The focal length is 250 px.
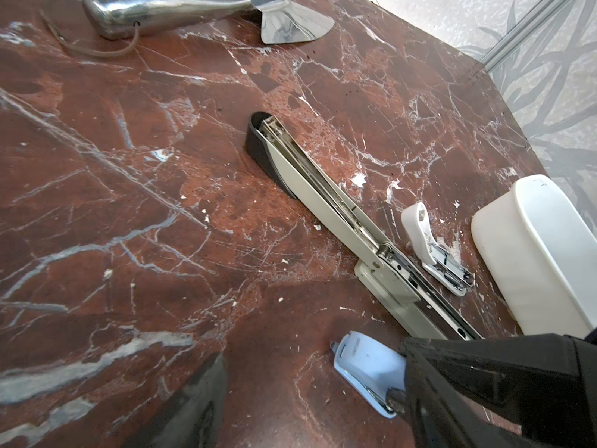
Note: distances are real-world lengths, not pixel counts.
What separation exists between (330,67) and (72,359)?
0.34m

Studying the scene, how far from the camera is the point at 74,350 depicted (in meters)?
0.13

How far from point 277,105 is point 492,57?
74.3cm

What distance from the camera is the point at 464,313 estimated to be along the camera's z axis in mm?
243

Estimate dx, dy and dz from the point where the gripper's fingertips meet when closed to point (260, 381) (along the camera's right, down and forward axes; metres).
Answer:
(-0.027, 0.036, 0.057)

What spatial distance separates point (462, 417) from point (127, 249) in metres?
0.17

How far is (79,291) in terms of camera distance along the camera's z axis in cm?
13.5

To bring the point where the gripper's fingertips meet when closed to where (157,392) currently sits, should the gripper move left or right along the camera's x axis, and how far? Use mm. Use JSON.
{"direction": "left", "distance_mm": 76}

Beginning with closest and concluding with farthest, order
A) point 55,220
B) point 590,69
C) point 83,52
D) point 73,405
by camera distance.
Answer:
1. point 73,405
2. point 55,220
3. point 83,52
4. point 590,69

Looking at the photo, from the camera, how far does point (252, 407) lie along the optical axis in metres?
0.14

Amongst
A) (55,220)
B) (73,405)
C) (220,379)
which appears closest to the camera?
(220,379)

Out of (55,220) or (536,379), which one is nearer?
(536,379)

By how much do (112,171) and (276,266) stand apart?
117mm

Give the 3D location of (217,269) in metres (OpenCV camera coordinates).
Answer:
(-0.051, 0.027, 0.166)

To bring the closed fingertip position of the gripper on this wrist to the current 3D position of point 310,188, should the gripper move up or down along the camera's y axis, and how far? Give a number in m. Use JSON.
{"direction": "up", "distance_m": 0.075}

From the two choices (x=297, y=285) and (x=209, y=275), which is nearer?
(x=209, y=275)

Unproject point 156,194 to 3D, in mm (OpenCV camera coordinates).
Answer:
(-91, -18, 168)

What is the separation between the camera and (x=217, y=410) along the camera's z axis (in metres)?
0.09

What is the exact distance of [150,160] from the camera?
0.575 ft

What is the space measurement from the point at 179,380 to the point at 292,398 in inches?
2.55

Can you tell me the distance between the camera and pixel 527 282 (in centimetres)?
24.7

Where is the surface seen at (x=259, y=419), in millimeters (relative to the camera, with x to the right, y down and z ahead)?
(-21, 102, 143)

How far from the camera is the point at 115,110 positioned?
17.9 cm

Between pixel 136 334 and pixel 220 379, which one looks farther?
pixel 136 334

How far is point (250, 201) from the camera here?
19.4 cm

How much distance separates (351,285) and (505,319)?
0.20 meters

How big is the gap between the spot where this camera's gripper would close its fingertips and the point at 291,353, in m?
0.07
